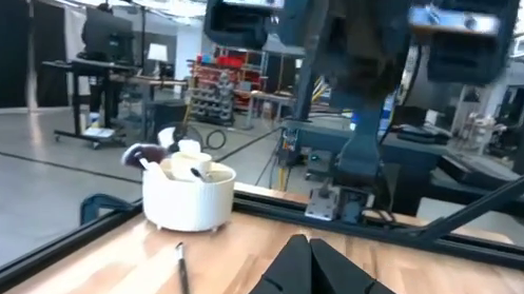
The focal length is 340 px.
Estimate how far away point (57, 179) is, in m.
2.90
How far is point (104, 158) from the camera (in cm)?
365.5
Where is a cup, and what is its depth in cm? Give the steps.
Pixel: (186, 161)
Edge pixels: (172, 166), (210, 166)
Apparent span = 210 - 172 = 38 px
Real span ~ 6.0 cm
Depth = focal length * real span / apparent span = 340 * 6.0 / 38 = 53.7 cm
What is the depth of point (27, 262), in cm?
39.1
